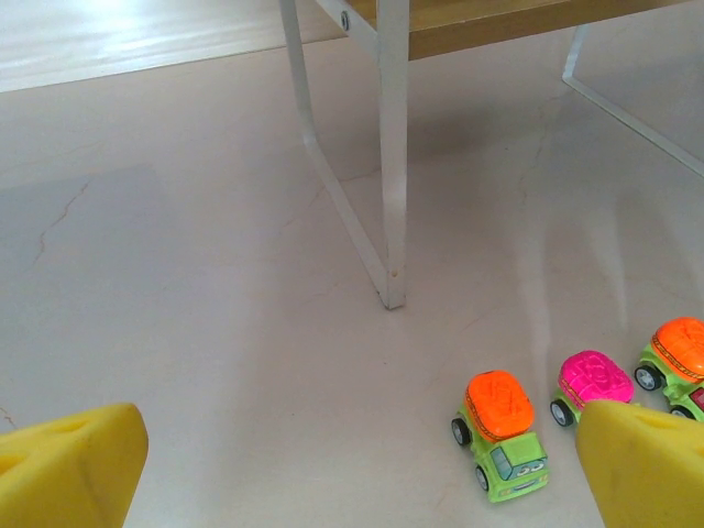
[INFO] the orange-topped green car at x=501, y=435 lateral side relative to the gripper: Right.
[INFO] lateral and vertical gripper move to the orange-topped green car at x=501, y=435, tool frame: Right: 6.2 cm, then down: 7.5 cm.
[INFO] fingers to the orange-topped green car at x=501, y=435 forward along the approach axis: 6.6 cm.
